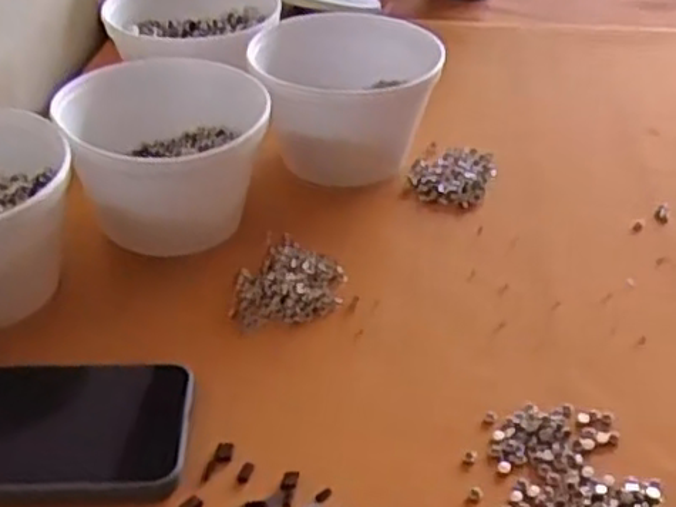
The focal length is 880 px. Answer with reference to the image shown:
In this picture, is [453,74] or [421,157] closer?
[421,157]

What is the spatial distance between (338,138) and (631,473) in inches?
10.99

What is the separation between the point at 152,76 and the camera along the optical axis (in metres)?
0.569

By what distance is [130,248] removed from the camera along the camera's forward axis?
538 mm

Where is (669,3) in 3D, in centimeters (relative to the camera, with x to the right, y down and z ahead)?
(34.5, -26.0, 91.3)

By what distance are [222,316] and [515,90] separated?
33.3 cm

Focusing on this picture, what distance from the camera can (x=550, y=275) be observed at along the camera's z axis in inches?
20.53

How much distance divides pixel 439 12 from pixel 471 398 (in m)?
0.540

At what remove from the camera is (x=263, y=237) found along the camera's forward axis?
549 mm

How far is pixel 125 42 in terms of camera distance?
627mm

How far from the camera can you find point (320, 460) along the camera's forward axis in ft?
1.333

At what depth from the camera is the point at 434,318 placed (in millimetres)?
495

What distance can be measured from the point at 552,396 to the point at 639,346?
0.211ft

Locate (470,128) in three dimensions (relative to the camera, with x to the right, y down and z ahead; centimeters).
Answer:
(9.6, -9.1, 64.1)

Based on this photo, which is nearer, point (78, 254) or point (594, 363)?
point (594, 363)

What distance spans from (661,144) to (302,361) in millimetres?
340

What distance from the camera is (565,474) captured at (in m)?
0.402

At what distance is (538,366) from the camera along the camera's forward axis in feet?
1.526

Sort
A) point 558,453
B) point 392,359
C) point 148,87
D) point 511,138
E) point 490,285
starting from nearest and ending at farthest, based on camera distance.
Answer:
point 558,453 < point 392,359 < point 490,285 < point 148,87 < point 511,138

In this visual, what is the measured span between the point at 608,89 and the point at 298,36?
254 millimetres

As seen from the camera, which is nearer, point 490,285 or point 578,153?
point 490,285

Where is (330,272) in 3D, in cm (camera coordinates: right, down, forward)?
(-0.4, 1.1, 52.0)

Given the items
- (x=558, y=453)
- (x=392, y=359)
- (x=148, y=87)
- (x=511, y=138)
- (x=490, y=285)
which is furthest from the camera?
(x=511, y=138)
